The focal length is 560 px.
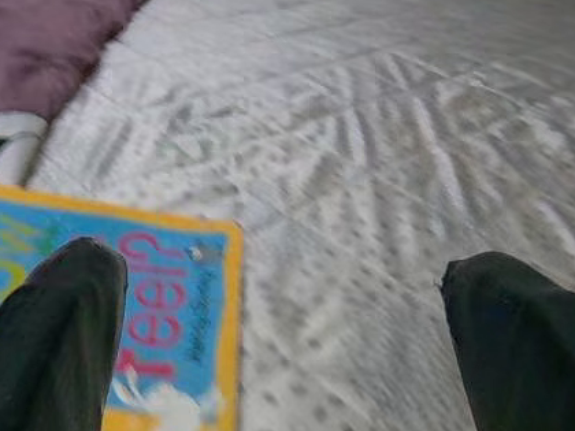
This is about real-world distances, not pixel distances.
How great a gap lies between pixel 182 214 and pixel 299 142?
0.153 m

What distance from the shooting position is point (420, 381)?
0.977ft

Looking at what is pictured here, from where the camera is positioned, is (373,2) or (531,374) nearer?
(531,374)

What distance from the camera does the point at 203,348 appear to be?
0.284m

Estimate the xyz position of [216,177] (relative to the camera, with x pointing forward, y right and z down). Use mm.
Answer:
(434, -55, -30)

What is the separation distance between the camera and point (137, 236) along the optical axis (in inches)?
13.48

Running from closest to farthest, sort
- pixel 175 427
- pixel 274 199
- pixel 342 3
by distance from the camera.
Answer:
pixel 175 427, pixel 274 199, pixel 342 3

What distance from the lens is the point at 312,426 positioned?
0.867 feet

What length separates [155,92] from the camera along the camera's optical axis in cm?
53.8

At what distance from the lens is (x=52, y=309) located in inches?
2.72

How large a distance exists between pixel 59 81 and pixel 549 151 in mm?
465

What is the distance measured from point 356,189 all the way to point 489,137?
200 millimetres

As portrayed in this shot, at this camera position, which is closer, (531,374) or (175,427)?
(531,374)

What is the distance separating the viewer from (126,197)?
0.393 meters

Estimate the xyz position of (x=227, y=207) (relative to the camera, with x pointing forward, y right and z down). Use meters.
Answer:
(0.404, -0.044, -0.006)

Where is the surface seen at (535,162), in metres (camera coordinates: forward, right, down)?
(0.545, 0.231, -0.049)

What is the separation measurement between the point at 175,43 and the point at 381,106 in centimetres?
25.3

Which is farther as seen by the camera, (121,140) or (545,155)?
(545,155)

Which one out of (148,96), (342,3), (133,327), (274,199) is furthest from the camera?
(342,3)

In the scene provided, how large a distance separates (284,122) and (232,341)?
283mm

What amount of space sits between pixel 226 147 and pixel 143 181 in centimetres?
9.0

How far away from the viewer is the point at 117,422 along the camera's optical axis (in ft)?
0.786

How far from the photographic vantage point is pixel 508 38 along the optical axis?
0.902 metres
